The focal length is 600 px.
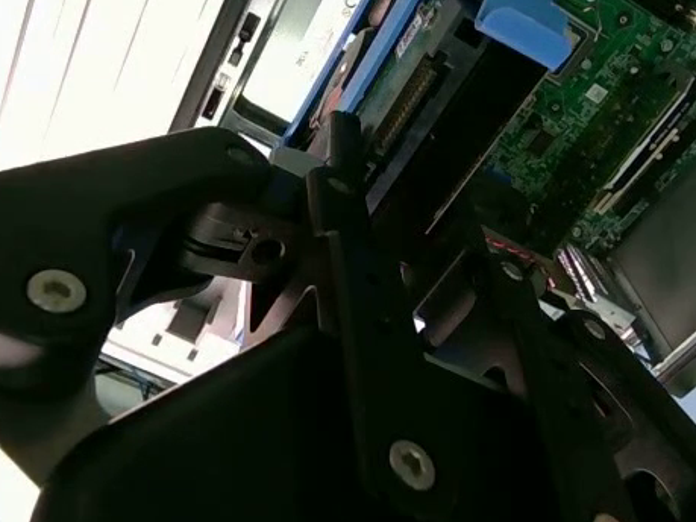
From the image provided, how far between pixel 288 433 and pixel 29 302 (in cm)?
3.4

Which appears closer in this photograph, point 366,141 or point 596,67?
point 366,141

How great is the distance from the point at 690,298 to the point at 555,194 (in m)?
0.117

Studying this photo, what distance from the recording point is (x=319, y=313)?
3.60 inches

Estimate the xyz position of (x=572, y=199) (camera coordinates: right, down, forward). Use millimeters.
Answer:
(164, -45, 437)

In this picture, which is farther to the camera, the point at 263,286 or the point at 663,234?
the point at 663,234

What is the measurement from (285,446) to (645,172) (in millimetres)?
470

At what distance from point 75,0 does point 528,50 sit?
0.426m

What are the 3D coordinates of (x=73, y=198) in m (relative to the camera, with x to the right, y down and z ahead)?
(-0.038, -0.009, 0.083)

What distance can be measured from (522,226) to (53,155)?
39.3 cm

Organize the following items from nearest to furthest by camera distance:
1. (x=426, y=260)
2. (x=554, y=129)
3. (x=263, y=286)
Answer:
(x=263, y=286) → (x=426, y=260) → (x=554, y=129)

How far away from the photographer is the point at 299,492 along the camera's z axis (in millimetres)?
67

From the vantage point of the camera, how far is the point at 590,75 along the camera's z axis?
0.433m

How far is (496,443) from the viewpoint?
0.085m

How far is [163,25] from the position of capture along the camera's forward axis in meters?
0.442

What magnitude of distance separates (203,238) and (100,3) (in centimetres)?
41.1

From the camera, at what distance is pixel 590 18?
0.410 m

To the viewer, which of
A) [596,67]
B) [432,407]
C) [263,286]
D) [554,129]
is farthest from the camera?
[554,129]

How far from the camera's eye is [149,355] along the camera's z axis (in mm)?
634

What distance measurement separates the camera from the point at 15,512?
0.219 feet

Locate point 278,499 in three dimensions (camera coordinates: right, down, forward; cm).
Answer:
(-0.7, 2.6, 6.6)

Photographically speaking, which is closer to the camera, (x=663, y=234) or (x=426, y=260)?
(x=426, y=260)

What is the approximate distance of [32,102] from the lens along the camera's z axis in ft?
1.578
